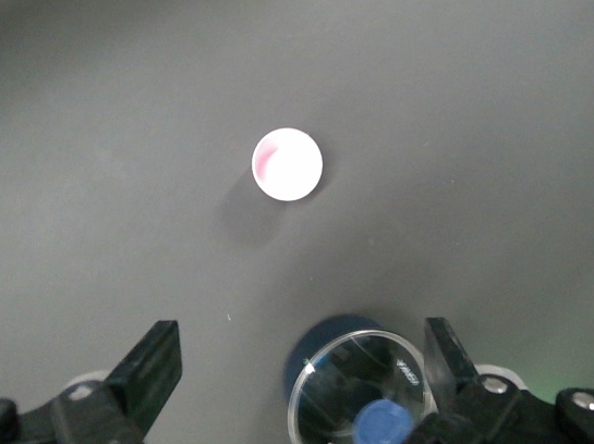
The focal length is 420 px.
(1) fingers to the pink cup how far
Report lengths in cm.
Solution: 35
